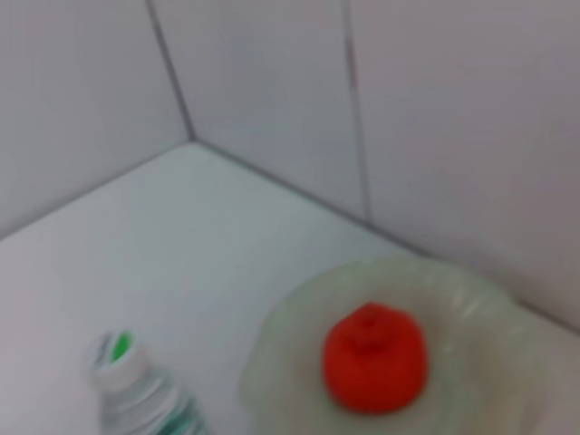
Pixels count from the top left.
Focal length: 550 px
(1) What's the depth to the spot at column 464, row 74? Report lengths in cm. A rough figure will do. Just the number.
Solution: 41
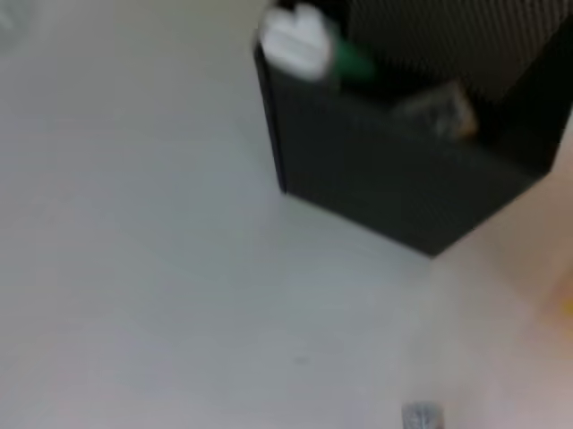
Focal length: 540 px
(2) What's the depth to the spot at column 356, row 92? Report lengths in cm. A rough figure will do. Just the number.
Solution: 24
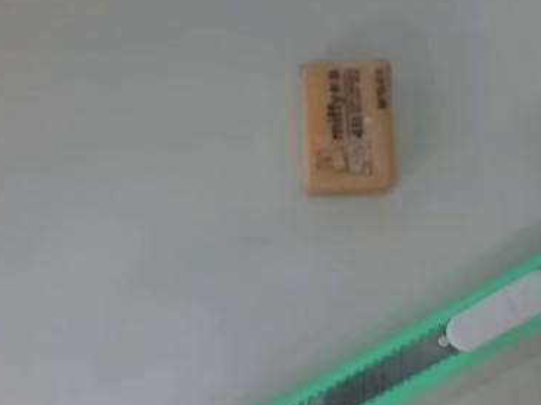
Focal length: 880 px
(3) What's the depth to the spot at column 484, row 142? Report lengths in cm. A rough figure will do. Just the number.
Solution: 22
